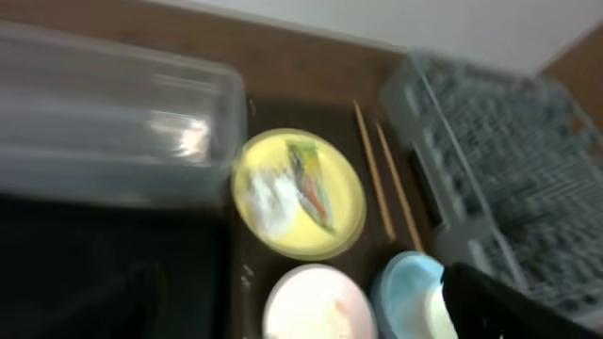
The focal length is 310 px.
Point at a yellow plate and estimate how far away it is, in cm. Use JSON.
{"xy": [306, 244], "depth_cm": 39.3}
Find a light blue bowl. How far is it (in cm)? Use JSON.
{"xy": [409, 277], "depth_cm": 39.8}
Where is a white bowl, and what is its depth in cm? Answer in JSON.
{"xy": [317, 298], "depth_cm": 35.2}
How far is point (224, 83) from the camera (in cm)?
35.9
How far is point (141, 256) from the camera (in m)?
0.319
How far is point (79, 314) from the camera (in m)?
0.069
